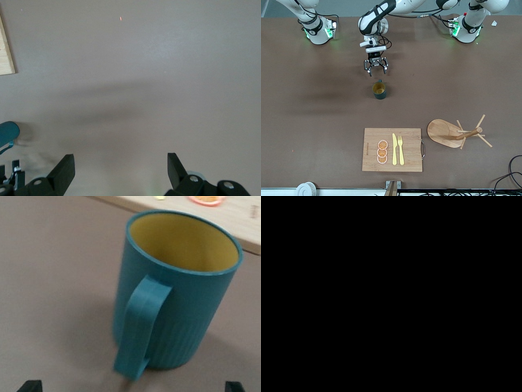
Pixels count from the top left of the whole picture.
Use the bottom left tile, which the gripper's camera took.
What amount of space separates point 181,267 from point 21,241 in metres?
0.189

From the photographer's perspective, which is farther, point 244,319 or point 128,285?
point 244,319

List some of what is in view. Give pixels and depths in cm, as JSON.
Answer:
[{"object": "cup", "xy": [178, 293], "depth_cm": 18.6}]

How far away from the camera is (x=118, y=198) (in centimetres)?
45.7

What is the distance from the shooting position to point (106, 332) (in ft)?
0.858

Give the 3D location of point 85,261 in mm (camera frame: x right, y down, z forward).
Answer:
(-48, -35, 337)

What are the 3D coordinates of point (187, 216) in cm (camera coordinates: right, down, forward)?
(4.4, -6.0, 23.5)

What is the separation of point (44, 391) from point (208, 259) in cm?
15.2

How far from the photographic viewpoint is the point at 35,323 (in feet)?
0.845

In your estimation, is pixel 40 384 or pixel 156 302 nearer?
pixel 40 384

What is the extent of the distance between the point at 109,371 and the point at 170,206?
0.302 meters

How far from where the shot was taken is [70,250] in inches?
13.73

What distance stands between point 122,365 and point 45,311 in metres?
0.097

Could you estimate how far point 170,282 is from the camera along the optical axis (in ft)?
0.597

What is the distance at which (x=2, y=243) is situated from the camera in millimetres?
338

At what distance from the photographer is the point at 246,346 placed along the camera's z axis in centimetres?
27.4

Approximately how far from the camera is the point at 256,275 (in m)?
0.373

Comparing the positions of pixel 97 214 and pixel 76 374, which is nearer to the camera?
pixel 76 374
